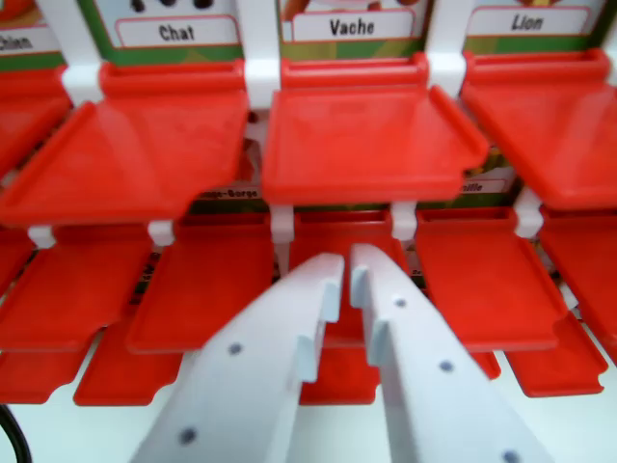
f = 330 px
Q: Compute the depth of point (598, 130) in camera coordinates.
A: 0.045 m.
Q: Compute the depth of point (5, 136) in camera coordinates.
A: 0.048 m.
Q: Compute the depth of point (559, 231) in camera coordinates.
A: 0.084 m.
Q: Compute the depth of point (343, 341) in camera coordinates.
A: 0.070 m.
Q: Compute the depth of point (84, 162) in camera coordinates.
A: 0.045 m.
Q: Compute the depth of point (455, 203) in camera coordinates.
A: 0.090 m.
